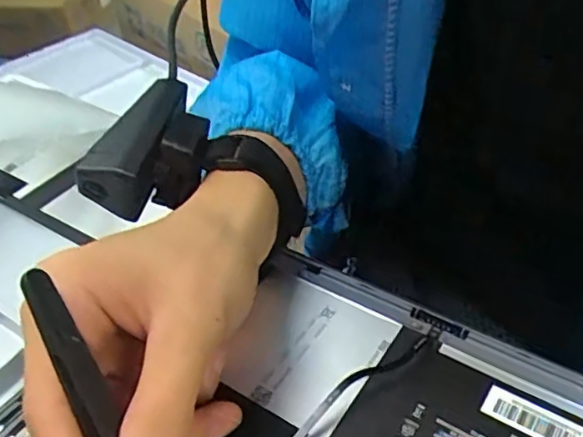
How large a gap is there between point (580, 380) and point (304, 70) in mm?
210

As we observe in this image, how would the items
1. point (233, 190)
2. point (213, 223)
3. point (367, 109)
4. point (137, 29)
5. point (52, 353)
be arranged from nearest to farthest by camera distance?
point (52, 353)
point (213, 223)
point (233, 190)
point (367, 109)
point (137, 29)

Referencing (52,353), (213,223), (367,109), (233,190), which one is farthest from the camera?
(367,109)

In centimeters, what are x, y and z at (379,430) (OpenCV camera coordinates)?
(3.6, 8.6, 24.7)

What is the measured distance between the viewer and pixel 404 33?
0.260 m

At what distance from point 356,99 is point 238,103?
0.066 meters

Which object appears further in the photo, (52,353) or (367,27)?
(367,27)

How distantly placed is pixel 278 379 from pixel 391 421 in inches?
2.02

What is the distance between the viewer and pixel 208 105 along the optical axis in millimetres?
337

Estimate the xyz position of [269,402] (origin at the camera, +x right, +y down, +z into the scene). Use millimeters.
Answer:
(-9, 79, 260)

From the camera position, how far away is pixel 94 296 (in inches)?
8.07

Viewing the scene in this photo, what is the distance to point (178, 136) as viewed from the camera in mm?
285

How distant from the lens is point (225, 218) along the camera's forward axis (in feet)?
0.822

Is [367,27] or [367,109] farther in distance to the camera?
[367,109]

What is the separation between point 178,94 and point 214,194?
0.213 ft

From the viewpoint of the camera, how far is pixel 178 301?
21.1cm

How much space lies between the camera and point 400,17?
0.255m

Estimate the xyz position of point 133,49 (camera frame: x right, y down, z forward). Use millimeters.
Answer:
(-231, -247, 889)

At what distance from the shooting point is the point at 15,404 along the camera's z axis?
0.916 feet

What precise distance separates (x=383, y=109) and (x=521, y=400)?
0.148m

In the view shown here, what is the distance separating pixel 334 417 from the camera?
0.827ft

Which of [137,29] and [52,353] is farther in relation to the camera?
[137,29]

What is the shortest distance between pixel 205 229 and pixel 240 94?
0.118 m
